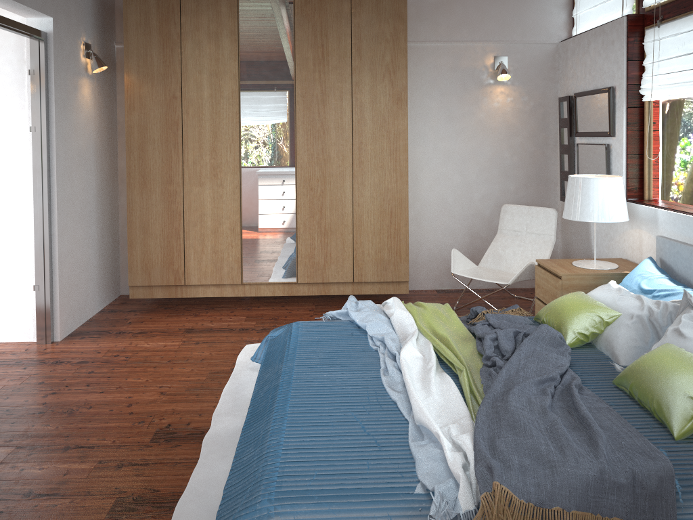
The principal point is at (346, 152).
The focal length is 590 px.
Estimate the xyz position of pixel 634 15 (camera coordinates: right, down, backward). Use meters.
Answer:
(1.99, -0.94, -4.07)

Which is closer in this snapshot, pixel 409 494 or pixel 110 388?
pixel 409 494

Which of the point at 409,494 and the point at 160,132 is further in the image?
the point at 160,132

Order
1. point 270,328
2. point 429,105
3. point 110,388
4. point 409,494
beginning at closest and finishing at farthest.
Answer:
point 409,494 < point 110,388 < point 270,328 < point 429,105

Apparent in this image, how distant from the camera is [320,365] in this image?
277 centimetres

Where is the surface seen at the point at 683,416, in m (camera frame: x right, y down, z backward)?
(1.18, 0.92, -2.06)

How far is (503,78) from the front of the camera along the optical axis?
5207 mm

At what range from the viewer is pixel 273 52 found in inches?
181

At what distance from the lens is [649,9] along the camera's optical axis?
13.1 ft

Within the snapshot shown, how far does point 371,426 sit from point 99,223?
3.32 metres

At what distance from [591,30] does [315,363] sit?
336 centimetres

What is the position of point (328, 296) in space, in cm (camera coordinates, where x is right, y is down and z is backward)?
(-15, 124, -509)

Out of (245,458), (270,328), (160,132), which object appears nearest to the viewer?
(245,458)

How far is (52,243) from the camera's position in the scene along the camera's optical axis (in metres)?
3.99

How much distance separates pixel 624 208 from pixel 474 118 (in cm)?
177

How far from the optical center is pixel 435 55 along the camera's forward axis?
523 cm

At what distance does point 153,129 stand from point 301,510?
3.39 meters

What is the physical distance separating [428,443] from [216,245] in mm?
2975

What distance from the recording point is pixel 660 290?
314cm

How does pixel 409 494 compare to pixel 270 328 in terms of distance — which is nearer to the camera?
pixel 409 494

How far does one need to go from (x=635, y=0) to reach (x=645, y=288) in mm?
2079

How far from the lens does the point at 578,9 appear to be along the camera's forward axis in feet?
16.7

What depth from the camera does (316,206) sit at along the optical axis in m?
4.63
